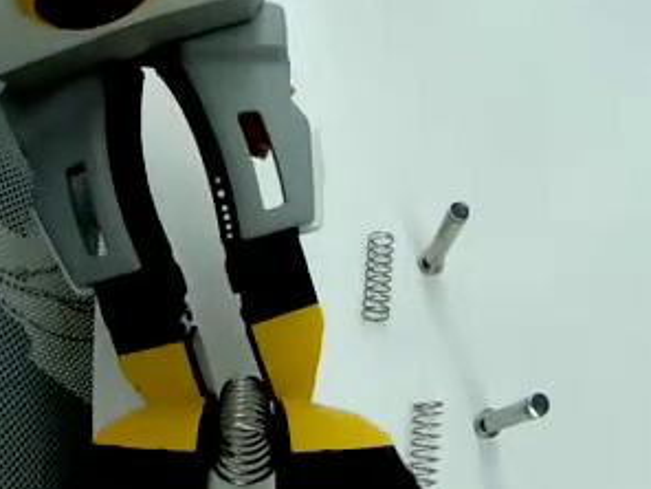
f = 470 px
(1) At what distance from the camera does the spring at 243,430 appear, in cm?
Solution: Around 11.7 centimeters
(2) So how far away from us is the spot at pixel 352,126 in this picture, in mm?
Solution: Around 329 millimeters
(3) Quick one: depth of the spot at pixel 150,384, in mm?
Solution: Around 124 millimeters
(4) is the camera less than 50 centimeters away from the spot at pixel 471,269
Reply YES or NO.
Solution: YES
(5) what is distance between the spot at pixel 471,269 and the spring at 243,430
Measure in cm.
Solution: Around 20.0 centimeters
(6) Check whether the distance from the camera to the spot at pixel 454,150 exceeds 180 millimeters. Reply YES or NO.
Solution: YES
